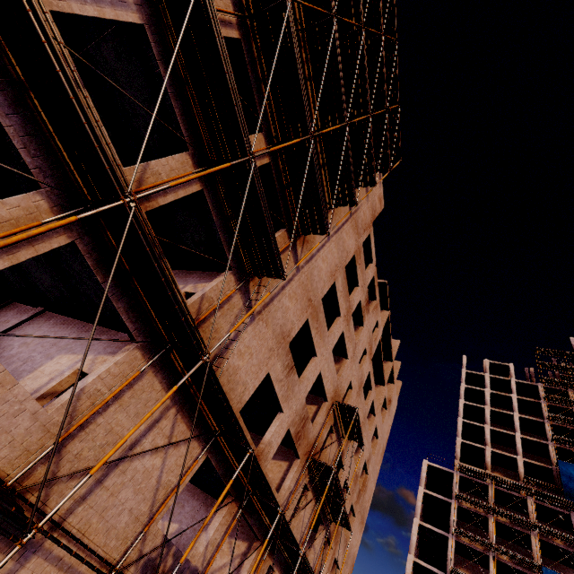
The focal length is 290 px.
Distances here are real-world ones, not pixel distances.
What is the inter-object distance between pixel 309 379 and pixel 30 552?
12.3 meters

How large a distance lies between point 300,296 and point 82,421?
10.1 m

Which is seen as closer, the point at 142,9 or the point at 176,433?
the point at 142,9

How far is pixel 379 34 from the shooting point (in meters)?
17.1

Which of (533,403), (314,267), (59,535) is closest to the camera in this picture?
(59,535)

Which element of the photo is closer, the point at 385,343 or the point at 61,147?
the point at 61,147

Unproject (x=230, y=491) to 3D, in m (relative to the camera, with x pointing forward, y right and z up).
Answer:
(11.12, -2.17, -7.91)

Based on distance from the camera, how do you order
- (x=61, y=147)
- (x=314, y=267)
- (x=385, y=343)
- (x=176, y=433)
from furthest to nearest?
(x=385, y=343), (x=314, y=267), (x=176, y=433), (x=61, y=147)

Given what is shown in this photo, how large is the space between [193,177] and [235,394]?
794 centimetres

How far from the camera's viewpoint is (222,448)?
33.5 ft

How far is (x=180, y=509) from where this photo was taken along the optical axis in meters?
15.6

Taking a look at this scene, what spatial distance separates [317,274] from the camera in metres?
16.2

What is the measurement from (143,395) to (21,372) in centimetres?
397

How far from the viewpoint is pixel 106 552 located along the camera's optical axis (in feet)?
23.6

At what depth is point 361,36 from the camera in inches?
590

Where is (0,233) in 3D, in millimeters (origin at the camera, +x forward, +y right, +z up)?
(5023, -5016, 934)

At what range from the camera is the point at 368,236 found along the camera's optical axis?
24281 mm

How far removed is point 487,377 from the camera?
56.5 metres

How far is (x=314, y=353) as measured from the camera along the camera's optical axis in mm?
16906

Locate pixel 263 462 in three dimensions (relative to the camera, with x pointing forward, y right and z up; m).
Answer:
(12.88, -1.07, -7.87)

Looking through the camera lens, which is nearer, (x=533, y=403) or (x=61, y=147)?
(x=61, y=147)

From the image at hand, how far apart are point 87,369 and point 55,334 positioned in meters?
3.57

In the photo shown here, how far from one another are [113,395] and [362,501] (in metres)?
30.4
